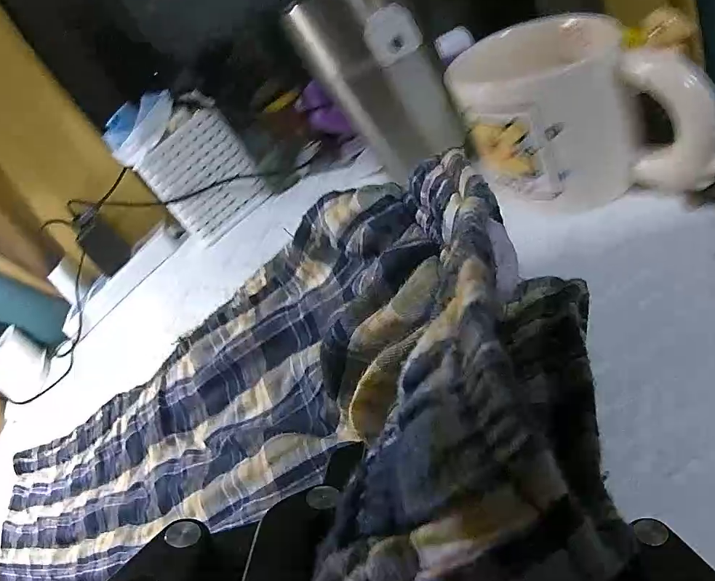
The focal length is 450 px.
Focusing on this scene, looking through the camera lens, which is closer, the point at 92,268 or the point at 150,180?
the point at 150,180

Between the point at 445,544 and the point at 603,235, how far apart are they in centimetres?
18.3

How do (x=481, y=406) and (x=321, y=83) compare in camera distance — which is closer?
(x=481, y=406)

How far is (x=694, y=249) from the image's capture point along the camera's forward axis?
0.517ft

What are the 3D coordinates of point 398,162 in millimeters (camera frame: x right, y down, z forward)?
(28, -90, 304)

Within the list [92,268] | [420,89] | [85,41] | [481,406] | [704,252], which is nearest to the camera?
[481,406]

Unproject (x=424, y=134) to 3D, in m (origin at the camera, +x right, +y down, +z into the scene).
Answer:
(0.039, -0.095, 0.259)

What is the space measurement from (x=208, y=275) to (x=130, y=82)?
10.65 inches

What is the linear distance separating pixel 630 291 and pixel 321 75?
23.0 cm

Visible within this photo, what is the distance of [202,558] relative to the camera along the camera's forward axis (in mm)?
70

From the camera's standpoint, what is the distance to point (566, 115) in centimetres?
17.6

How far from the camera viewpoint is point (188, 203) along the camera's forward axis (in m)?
0.415

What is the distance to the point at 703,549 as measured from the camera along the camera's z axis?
0.288 feet

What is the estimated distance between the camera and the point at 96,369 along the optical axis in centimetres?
40.6

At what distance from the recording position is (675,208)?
177mm

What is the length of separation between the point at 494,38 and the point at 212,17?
14.76 inches

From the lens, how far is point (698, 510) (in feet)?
0.317

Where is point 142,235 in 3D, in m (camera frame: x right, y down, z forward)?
(-0.279, -0.070, 0.529)

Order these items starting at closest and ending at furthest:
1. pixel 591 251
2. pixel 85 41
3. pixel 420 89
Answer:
1. pixel 591 251
2. pixel 420 89
3. pixel 85 41

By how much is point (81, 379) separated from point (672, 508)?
19.94 inches

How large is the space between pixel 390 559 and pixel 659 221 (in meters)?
0.198

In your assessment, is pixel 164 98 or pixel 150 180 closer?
pixel 164 98

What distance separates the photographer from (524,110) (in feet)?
0.594
